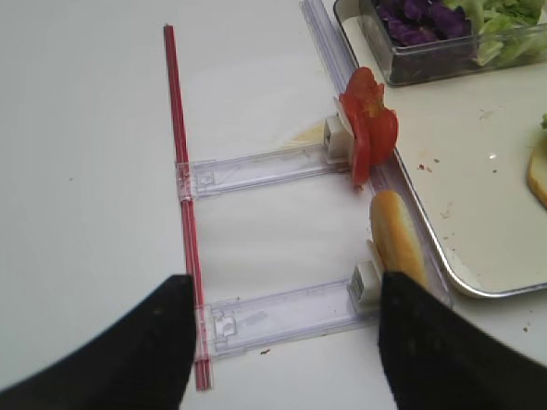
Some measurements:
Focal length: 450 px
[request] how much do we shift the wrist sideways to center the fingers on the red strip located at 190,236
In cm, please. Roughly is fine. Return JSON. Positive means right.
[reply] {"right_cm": -8}
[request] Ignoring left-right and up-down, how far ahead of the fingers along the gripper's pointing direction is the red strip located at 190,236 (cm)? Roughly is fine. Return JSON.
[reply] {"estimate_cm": 24}
